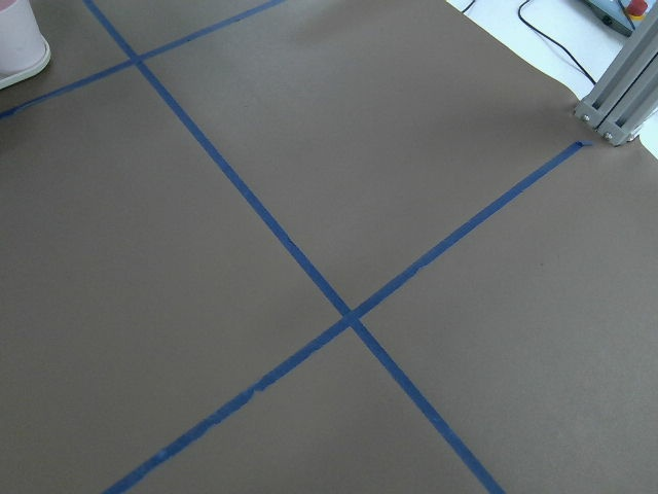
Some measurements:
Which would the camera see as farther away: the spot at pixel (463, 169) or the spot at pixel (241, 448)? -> the spot at pixel (463, 169)
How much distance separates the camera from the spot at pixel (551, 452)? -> 38.2 cm
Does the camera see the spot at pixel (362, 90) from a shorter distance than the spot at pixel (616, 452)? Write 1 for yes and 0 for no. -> 0
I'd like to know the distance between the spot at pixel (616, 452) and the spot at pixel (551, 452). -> 5.5 cm
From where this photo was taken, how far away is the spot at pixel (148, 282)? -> 42.7 cm
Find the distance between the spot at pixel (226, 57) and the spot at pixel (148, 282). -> 30.0 cm
